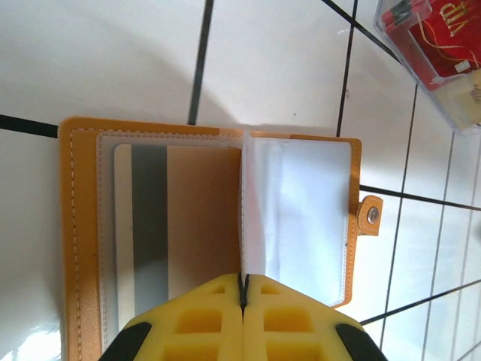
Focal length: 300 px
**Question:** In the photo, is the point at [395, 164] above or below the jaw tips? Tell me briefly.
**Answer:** In the photo, the point at [395, 164] is above the jaw tips.

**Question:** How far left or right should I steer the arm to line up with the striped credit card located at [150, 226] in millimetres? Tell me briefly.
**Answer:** Maybe 32 millimeters left.

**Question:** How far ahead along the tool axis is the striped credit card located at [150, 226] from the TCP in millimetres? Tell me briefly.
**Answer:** 17 millimeters.

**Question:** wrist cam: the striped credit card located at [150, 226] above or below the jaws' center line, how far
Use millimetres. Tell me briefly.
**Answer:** Around 13 millimeters up, I think.

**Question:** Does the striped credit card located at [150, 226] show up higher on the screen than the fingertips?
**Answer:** Yes.

